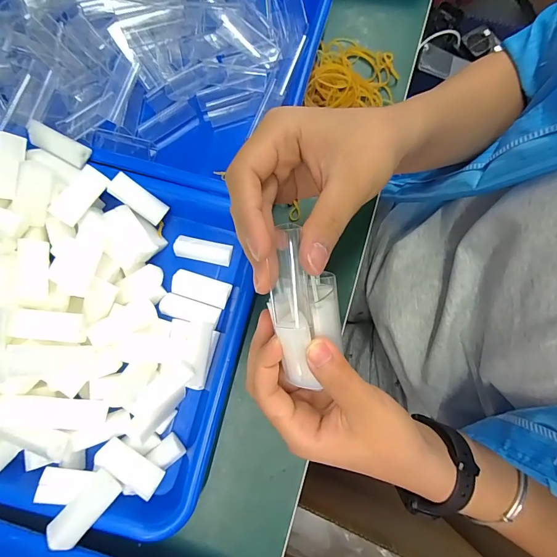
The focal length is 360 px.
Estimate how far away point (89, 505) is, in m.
0.230
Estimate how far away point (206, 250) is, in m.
0.290
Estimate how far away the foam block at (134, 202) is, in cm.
28.8
